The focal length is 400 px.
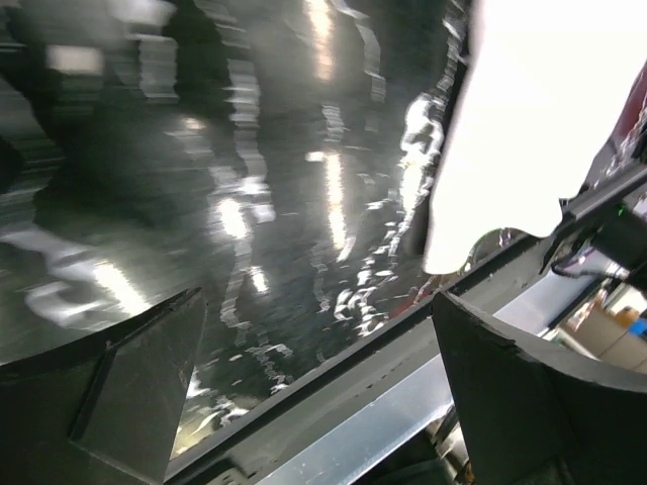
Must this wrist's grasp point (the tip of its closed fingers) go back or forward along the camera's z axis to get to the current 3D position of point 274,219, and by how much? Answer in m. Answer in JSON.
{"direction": "forward", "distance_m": 0.028}

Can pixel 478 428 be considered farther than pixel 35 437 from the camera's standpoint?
Yes

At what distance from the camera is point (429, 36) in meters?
0.158

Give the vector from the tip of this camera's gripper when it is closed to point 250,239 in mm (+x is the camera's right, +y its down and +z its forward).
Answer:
(-31, -22, 27)

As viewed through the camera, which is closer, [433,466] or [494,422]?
[494,422]

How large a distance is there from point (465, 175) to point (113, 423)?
7.67 inches

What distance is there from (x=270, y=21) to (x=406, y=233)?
0.162m

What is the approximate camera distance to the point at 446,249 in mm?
264

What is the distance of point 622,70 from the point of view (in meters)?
0.246

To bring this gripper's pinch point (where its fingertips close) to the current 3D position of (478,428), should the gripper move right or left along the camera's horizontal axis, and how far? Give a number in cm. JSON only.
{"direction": "right", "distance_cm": 4.4}

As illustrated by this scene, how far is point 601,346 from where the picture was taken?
156.93 inches

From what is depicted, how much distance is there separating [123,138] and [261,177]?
5.3 centimetres

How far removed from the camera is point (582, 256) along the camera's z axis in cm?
52.8

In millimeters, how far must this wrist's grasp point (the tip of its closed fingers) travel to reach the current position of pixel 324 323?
125

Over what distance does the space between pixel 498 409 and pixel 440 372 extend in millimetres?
503

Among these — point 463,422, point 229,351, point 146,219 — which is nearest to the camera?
point 463,422

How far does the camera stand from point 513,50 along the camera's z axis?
178 mm

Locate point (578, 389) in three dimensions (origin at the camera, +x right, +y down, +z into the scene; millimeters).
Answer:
(43, 24, 66)

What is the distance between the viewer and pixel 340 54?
141 millimetres

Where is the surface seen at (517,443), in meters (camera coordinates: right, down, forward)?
(0.043, 0.044, 0.087)

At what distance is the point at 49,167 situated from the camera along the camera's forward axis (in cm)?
11.1

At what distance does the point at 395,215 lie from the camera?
0.232 m

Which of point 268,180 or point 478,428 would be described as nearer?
point 478,428

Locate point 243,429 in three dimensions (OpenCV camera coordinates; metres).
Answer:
(-0.065, 0.146, 0.310)

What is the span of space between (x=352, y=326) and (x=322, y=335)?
0.029 m

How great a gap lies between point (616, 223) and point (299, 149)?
0.479 meters

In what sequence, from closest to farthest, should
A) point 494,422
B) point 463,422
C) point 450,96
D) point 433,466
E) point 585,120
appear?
point 494,422
point 463,422
point 450,96
point 585,120
point 433,466
